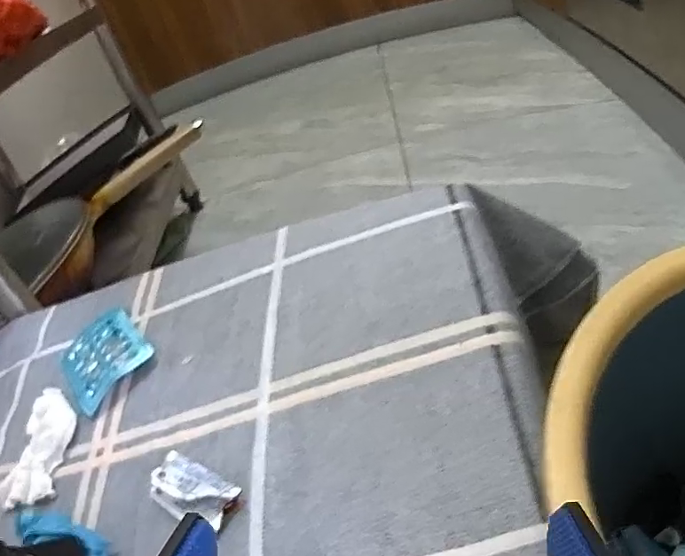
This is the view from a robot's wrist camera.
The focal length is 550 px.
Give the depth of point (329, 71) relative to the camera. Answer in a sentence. Point (329, 71) is at a depth of 149.2 cm.
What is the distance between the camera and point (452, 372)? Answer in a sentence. The distance from the camera to point (452, 372) is 27.4 cm.
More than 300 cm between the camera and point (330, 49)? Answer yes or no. no
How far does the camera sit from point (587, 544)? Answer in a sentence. Looking through the camera, point (587, 544) is about 8.5 cm away.
